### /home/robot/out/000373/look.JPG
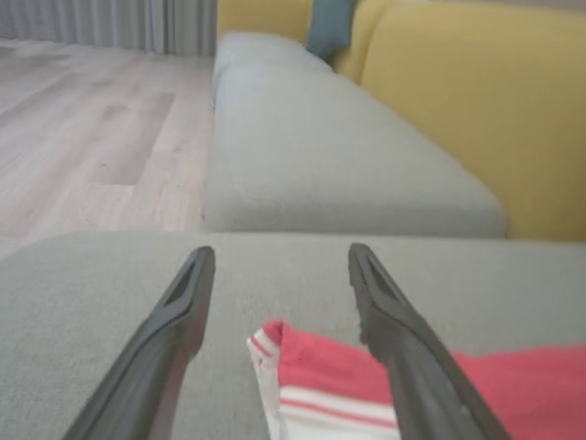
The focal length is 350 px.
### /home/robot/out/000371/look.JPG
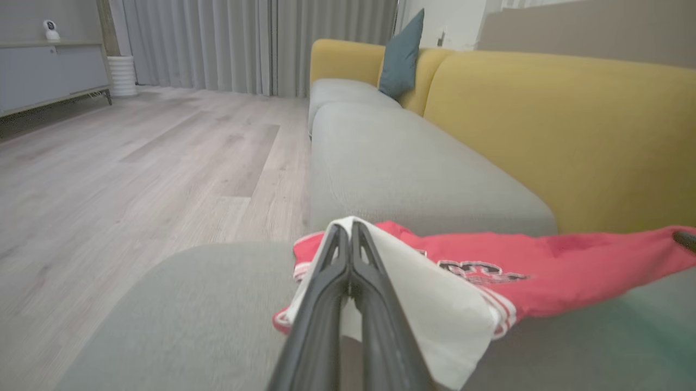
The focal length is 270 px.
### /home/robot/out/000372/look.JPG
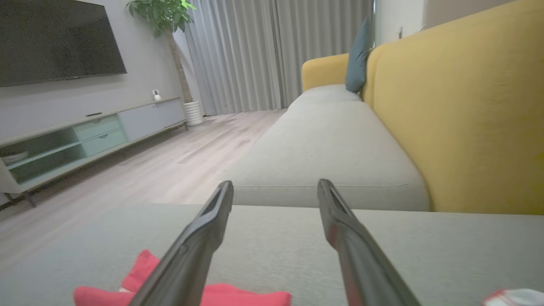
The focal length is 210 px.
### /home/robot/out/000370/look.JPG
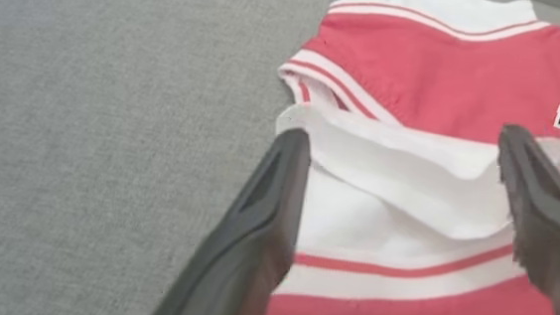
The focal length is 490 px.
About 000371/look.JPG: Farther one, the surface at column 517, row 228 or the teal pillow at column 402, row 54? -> the teal pillow at column 402, row 54
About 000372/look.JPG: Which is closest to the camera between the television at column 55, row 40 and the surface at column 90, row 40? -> the television at column 55, row 40
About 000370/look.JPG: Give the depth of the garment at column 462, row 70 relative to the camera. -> 26.8 cm
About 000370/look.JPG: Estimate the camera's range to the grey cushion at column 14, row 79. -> 25.2 cm
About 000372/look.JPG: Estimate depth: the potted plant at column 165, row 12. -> 272.6 cm
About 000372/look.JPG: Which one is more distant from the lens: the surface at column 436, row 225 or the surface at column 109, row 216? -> the surface at column 109, row 216
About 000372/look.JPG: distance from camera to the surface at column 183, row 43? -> 347.9 cm
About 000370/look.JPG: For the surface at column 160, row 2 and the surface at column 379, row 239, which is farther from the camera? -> the surface at column 160, row 2
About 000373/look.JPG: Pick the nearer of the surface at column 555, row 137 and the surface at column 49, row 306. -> the surface at column 49, row 306
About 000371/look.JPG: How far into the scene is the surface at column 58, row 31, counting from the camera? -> 192.1 cm
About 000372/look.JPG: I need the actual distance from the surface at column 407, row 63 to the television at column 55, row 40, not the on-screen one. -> 278.0 cm
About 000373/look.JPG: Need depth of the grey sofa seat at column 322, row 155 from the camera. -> 67.3 cm
